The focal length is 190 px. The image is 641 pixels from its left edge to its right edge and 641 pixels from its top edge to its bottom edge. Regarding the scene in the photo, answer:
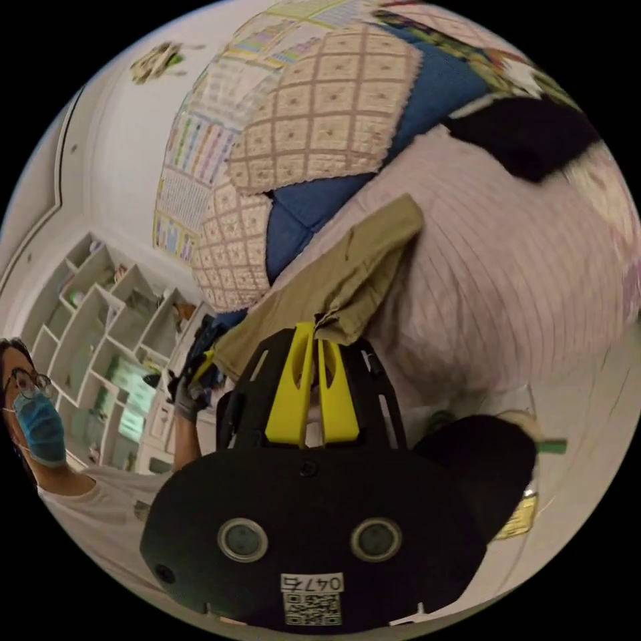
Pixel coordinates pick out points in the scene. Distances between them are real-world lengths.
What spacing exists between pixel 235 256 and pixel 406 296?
3.405 feet

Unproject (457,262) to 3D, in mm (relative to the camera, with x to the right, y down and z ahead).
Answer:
(177, -84, 203)

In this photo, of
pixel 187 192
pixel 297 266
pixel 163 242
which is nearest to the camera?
pixel 297 266

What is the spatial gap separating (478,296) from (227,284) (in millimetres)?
1306

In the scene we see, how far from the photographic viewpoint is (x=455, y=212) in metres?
0.224

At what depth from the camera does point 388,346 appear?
0.822ft

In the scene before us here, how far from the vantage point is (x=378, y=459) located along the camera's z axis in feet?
0.154

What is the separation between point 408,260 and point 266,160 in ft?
2.670

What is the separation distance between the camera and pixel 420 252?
257 millimetres

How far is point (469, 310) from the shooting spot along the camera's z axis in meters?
0.168

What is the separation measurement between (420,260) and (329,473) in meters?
0.292

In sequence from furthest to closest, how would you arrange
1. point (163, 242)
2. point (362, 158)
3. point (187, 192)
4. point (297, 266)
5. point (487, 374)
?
1. point (163, 242)
2. point (187, 192)
3. point (297, 266)
4. point (362, 158)
5. point (487, 374)

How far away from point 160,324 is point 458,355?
2545 millimetres

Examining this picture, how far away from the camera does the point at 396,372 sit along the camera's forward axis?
23.2 centimetres

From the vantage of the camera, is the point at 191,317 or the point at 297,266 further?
the point at 191,317

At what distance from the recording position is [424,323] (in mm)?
215

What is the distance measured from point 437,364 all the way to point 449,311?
0.065m

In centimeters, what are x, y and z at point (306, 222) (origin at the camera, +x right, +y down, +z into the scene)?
(-7.7, -48.4, 80.6)

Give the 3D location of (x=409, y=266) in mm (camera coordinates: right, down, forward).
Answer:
(134, -93, 266)

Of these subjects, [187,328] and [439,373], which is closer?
[439,373]

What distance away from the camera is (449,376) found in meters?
0.178

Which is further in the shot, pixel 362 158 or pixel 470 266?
pixel 362 158

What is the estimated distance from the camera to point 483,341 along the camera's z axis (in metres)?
0.148
